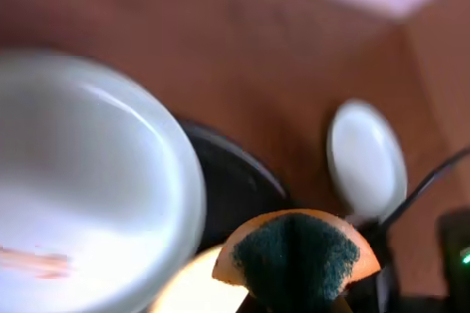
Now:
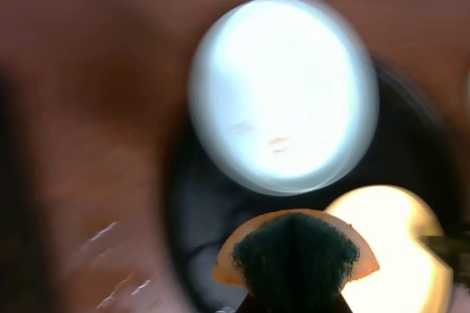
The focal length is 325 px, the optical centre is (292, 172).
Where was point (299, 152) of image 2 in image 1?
[82, 272]
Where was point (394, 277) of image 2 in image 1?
out of view
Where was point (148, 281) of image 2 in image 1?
out of view
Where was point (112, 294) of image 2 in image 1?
out of view
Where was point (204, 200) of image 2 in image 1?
out of view
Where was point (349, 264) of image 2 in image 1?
on the gripper
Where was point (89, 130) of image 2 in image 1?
out of view
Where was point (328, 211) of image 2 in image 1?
out of view
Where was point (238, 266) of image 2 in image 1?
on the gripper
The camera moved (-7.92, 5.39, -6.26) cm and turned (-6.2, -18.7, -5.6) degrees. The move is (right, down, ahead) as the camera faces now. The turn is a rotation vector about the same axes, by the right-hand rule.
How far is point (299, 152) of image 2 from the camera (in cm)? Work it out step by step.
In image 1: (82, 272)
Lens distortion: small
Corrected for the turn = (82, 272) rotated by (6.2, 18.7, 5.6) degrees = (207, 211)
Shift in x = 207 - 299 = -92 px
Pixels from centre = 207 - 292 = -85 px
Depth = (focal length * move right - pixels from centre * move ahead) / shift = (325 * (-7.92) - (-85) * (-6.26)) / (-92) = (-2574 - 532.1) / (-92) = -3106.1 / (-92) = 33.8 cm
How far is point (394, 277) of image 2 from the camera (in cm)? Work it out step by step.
In image 1: out of view, so can't triangulate
Estimated depth ~ 36.9 cm
